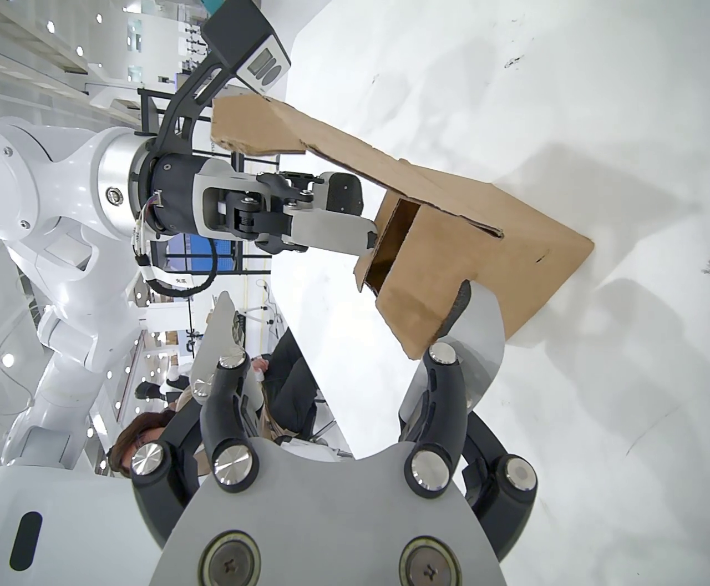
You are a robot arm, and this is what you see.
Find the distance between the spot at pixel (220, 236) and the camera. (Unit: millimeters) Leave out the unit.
169
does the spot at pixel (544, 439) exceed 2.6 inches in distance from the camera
Yes.
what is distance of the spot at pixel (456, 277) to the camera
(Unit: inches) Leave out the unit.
4.3
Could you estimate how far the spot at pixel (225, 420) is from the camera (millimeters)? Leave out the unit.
71
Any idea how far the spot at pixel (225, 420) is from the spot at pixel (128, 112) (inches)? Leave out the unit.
241.6
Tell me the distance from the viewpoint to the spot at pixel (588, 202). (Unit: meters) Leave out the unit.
0.125
